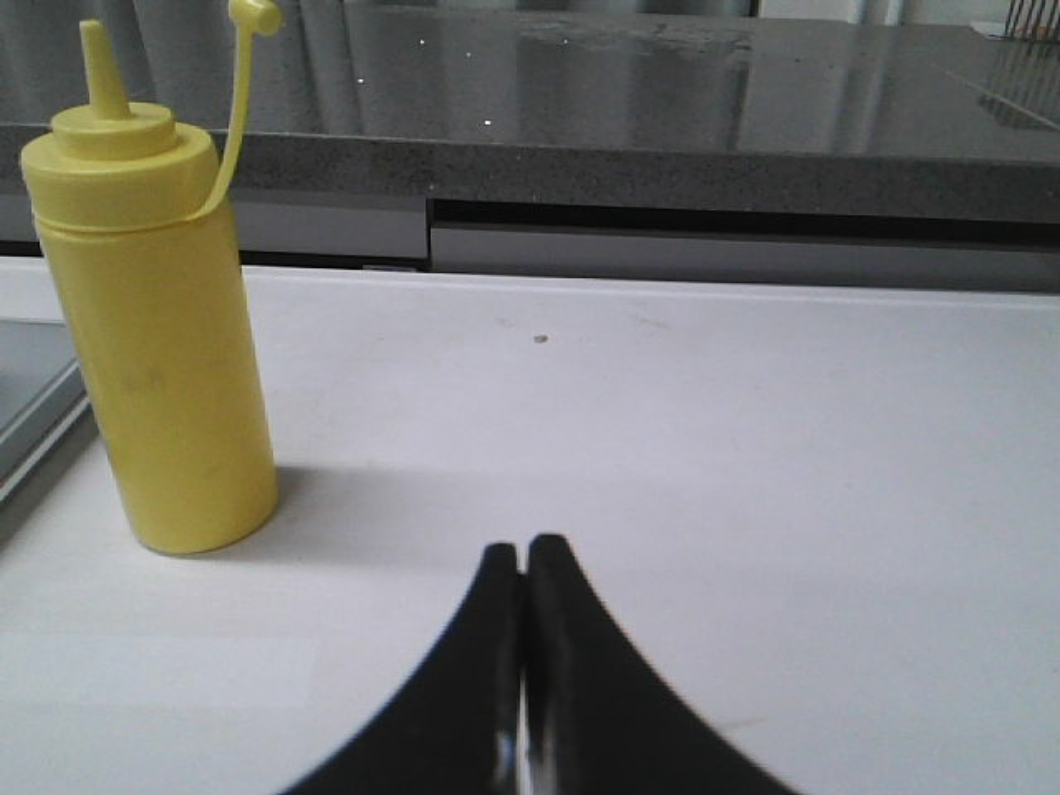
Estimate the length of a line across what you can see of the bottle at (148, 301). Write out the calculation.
Real size ≈ 17.5 cm
Edge pixels: (147, 547), (150, 105)
Apparent size = √((150 - 147)² + (547 - 105)²) = 442 px
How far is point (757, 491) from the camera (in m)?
0.386
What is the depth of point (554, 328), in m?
0.519
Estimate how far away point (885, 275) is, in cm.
58.5
